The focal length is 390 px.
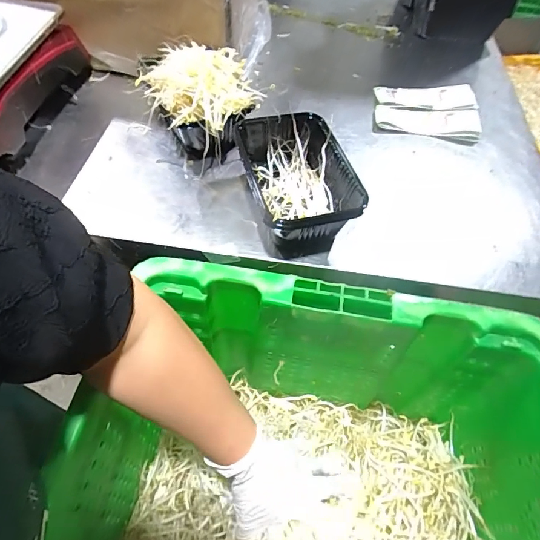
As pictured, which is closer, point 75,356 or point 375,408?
point 75,356

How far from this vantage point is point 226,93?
527mm

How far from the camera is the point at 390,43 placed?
0.777 metres

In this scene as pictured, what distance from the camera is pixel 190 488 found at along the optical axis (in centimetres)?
42.5

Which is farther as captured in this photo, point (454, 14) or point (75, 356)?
point (454, 14)

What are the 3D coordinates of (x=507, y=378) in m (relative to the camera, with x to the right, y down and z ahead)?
(0.233, 0.106, 0.382)

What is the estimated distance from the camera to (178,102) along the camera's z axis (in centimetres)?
52.2

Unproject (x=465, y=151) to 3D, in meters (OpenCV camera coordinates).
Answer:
(0.300, -0.183, 0.598)

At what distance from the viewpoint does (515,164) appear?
1.889 ft

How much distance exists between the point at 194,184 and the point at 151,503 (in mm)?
390

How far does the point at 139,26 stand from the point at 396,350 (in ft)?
2.006

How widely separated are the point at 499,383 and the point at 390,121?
1.394 ft

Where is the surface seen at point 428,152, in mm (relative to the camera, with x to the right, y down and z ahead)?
(244, -181, 597)

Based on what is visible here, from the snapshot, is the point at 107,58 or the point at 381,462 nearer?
the point at 381,462

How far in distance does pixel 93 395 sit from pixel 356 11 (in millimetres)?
917

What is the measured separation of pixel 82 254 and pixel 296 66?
0.659 meters

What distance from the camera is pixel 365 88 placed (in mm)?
680

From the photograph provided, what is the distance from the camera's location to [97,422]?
0.307 meters

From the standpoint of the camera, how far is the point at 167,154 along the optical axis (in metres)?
0.570

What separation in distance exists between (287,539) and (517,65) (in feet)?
5.667

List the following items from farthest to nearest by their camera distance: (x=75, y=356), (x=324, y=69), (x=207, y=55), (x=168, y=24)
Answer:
(x=324, y=69)
(x=168, y=24)
(x=207, y=55)
(x=75, y=356)

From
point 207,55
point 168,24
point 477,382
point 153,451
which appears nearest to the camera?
point 477,382

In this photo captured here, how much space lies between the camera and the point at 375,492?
0.451 metres
